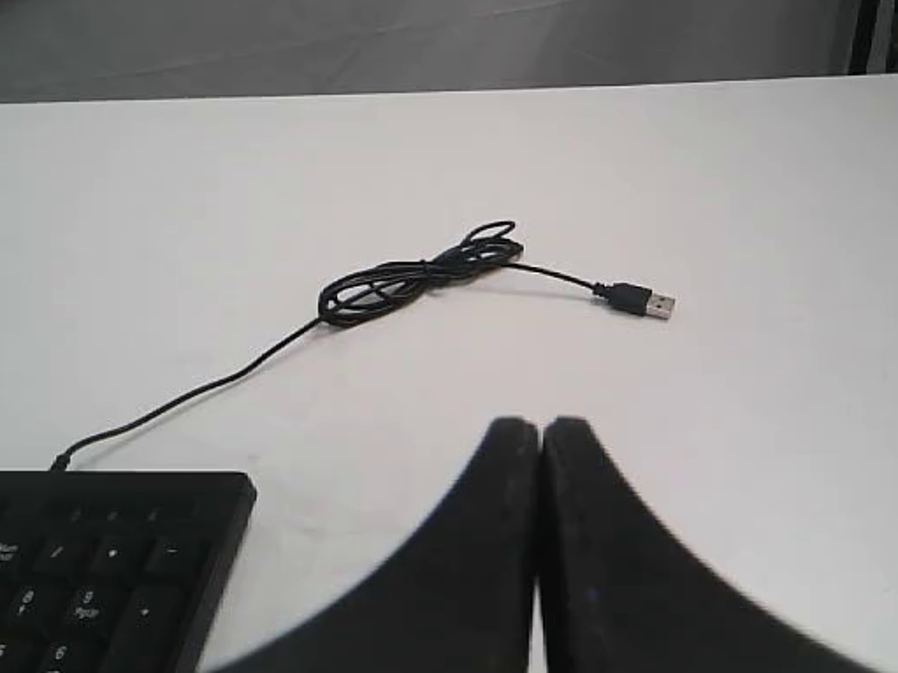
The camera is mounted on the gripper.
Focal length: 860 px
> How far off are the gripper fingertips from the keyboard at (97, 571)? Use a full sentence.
The keyboard at (97, 571) is located 8.8 inches from the end effector's fingertips.
